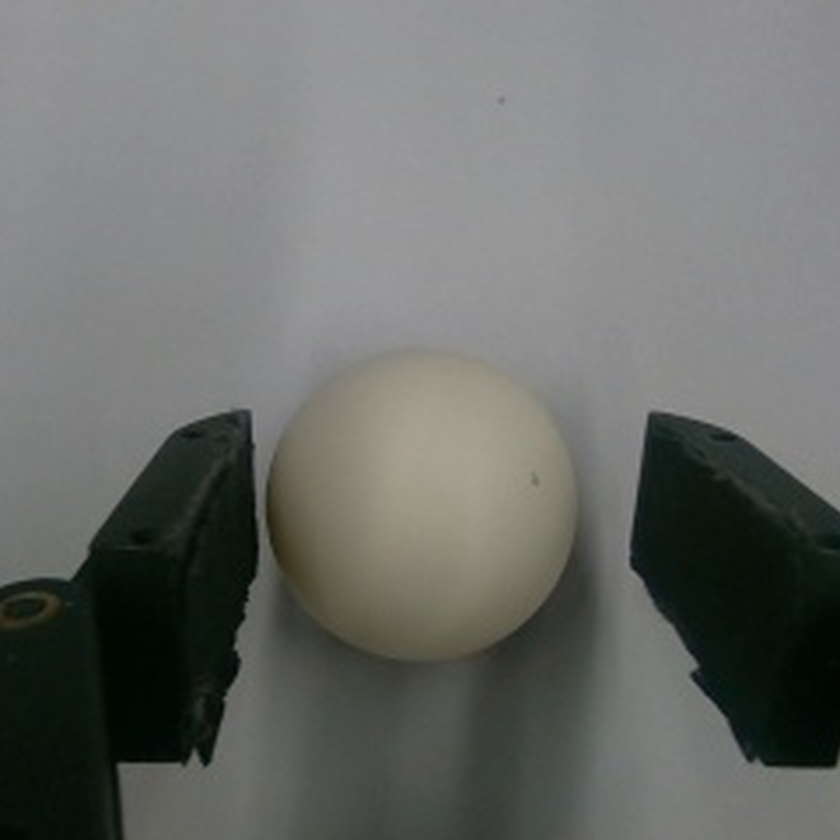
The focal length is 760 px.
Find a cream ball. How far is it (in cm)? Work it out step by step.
Position in the image: (421, 505)
Edge pixels: (267, 505), (575, 505)
Span in the image = 575 - 267 = 308 px
True span: about 3.3 cm
Distance = focal length * true span / span in the image = 760 * 3.3 / 308 = 8.1 cm
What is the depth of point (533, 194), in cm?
13.5
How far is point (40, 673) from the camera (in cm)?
5.6
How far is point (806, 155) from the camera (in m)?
0.13
